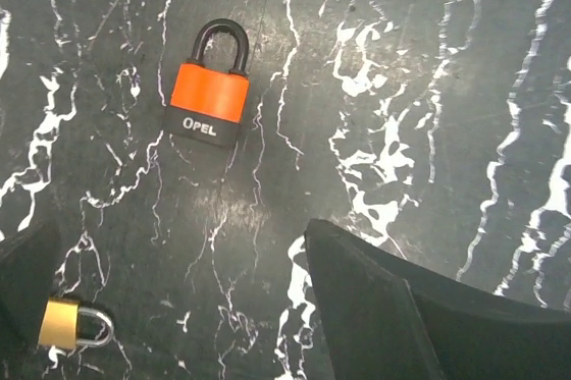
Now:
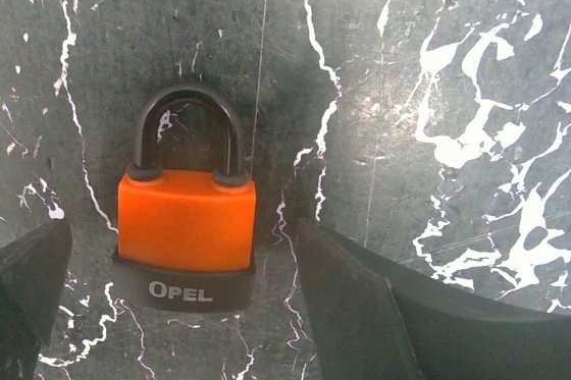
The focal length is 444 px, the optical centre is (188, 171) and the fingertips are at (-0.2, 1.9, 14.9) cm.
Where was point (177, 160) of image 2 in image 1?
[210, 67]
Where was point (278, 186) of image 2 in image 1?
[261, 91]
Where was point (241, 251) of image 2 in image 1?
[236, 110]
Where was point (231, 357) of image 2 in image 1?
[213, 214]
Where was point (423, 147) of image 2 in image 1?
[336, 81]
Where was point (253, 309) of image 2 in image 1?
[232, 175]
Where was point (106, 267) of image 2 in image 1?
[153, 130]
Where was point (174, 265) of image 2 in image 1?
[200, 110]
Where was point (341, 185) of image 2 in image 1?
[293, 97]
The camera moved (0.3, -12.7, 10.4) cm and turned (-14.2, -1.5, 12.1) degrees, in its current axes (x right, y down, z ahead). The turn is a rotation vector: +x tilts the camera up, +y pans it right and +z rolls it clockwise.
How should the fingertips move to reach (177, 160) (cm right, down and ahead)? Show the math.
Match in image 1: (210, 67)
Lens distortion: small
Corrected for the turn = (210, 67) rotated by (14.2, 1.5, -12.1) degrees = (187, -62)
Parallax in y = -62 − 160 = -222 px
Pixels from centre = -62 − 171 = -233 px
Depth = (focal length × move down − pixels from centre × move ahead) / parallax = (444 × (-12.7) − (-233) × 10.4) / (-222) = (-5638.8 − (-2423.2)) / (-222) = -3215.6 / (-222) = 14.5 cm
Right of the camera = (x − centre x) × depth / focal length = (177 − 188) × 14.5 / 444 = -0.4 cm
Down from the camera = (y − centre y) × depth / focal length = (160 − 171) × 14.5 / 444 = -0.4 cm
From the fingertips = (right, down, depth) − fingertips = (-0.4, -0.4, 14.5) − (-0.2, 1.9, 14.9) = (-0.2, -2.3, -0.4) cm
Is that point where the fingertips would close? maybe
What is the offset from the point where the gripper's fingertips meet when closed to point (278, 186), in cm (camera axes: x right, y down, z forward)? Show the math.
Match in image 1: (261, 91)
Lens distortion: small
Corrected for the turn = (261, 91) rotated by (14.2, 1.5, -12.1) degrees = (247, -47)
Parallax in y = -47 − 186 = -233 px
Pixels from centre = -47 − 171 = -218 px
Depth = (focal length × move down − pixels from centre × move ahead) / parallax = (444 × (-12.7) − (-218) × 10.4) / (-233) = (-5638.8 − (-2267.2)) / (-233) = -3371.6 / (-233) = 14.5 cm
Right of the camera = (x − centre x) × depth / focal length = (278 − 188) × 14.5 / 444 = 2.9 cm
Down from the camera = (y − centre y) × depth / focal length = (186 − 171) × 14.5 / 444 = 0.5 cm
From the fingertips = (right, down, depth) − fingertips = (2.9, 0.5, 14.5) − (-0.2, 1.9, 14.9) = (3.1, -1.4, -0.4) cm
Is that point where the fingertips would close? maybe
